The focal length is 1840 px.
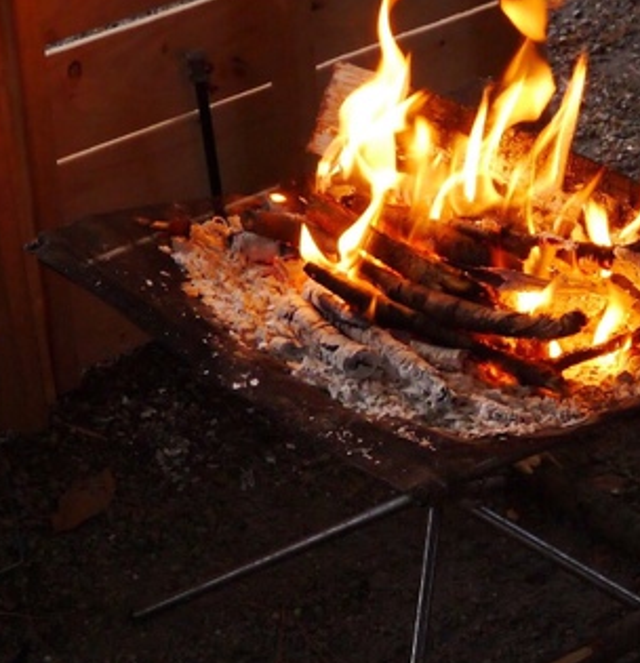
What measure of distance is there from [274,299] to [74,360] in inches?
38.6

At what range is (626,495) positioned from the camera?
369cm

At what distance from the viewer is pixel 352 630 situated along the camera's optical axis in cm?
340

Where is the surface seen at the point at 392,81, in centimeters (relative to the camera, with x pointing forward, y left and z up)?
(353, -14, 48)

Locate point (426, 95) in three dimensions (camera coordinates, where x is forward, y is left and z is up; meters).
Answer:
(3.52, -0.20, 0.45)

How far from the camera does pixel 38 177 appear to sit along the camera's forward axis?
3607 mm

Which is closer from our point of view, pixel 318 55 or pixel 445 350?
pixel 445 350

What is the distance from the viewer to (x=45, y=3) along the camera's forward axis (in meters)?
3.55

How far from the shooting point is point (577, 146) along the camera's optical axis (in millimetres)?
4967

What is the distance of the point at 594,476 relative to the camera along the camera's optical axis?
3746 mm

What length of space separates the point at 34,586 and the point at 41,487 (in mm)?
280

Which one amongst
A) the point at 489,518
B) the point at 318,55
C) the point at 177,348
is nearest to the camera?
the point at 177,348

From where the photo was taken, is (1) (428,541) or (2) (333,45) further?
(2) (333,45)

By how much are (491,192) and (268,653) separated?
0.93 m

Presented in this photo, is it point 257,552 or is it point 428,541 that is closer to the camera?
point 428,541

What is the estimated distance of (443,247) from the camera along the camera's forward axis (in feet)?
10.4

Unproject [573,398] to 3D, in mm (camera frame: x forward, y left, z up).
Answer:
(2771, -384, -102)

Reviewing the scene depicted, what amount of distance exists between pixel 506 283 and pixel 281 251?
43 cm

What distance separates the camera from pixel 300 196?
3432mm

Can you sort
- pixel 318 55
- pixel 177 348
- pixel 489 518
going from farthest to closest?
pixel 318 55 > pixel 489 518 > pixel 177 348

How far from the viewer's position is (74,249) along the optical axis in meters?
3.14

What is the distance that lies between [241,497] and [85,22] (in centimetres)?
100

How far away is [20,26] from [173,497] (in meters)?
0.99
